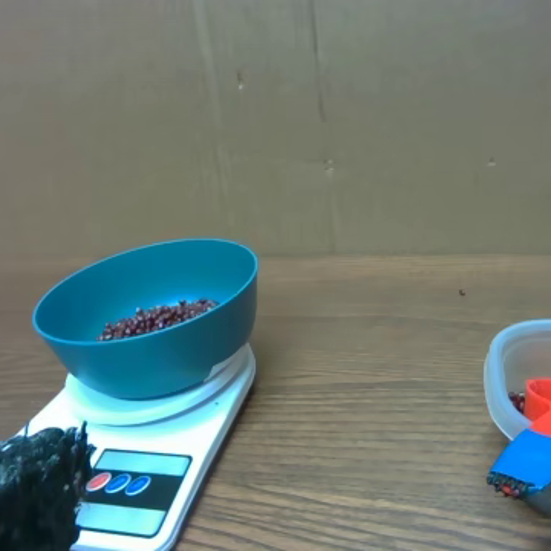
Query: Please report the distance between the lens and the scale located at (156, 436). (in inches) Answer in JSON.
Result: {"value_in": 13.4}
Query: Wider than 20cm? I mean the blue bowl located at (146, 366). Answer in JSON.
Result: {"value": false}
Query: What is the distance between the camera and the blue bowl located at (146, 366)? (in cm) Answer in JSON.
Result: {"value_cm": 32.3}
